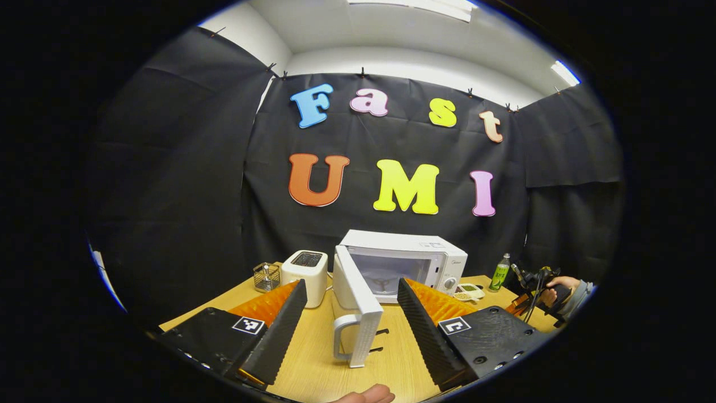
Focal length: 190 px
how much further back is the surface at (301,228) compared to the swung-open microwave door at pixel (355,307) around 63.2 centimetres
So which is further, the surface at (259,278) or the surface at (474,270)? the surface at (474,270)
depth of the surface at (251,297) around 43.7 centimetres
